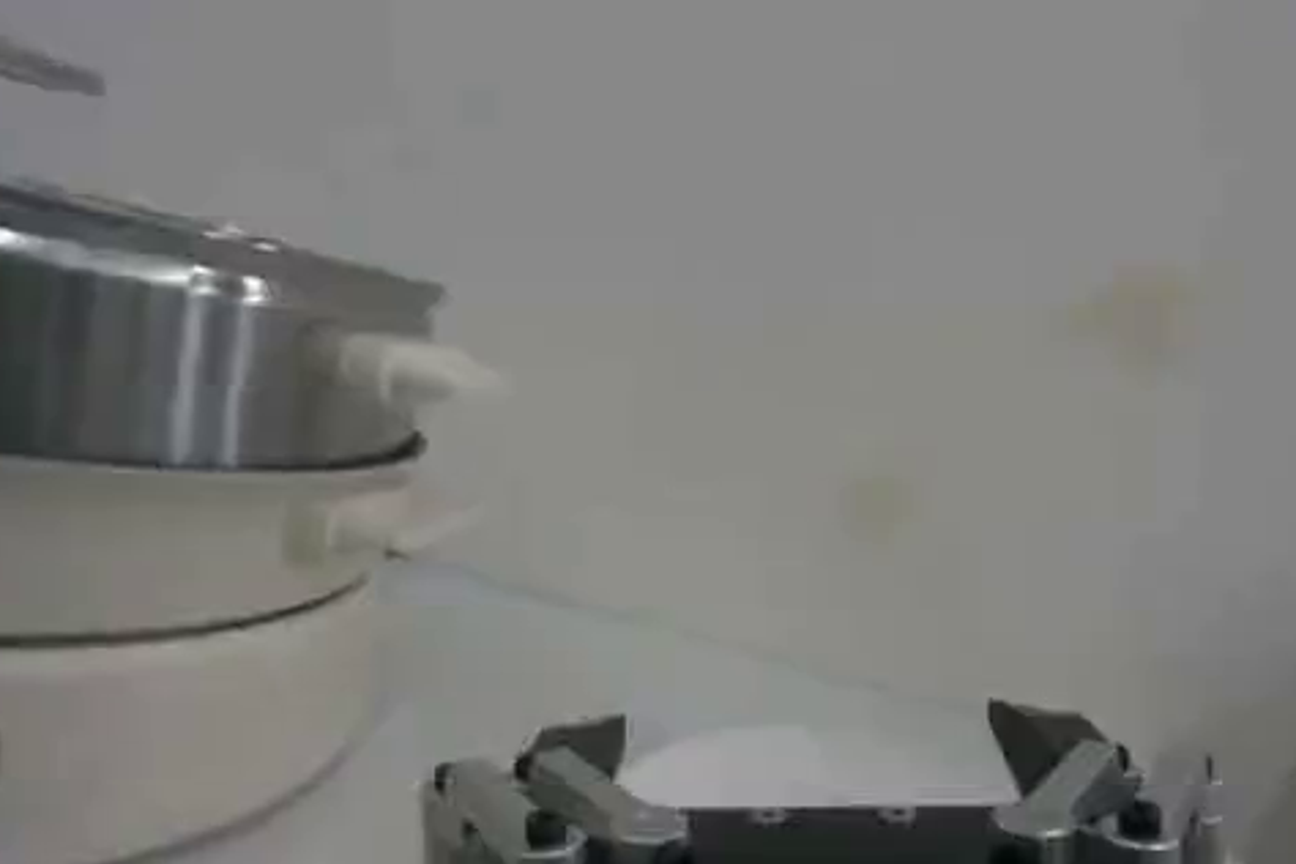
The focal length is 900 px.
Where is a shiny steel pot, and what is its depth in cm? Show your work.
Position in the image: (116, 334)
Edges: (165, 465), (191, 224)
Apparent size = √((191 − 165)² + (465 − 224)²) = 242 px
True size ≈ 7.4 cm
Depth = focal length × true size ÷ apparent size = 900 × 7.4 ÷ 242 = 27.5 cm
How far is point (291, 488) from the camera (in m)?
0.31
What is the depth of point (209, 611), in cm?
30.5
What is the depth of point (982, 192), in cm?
63.2
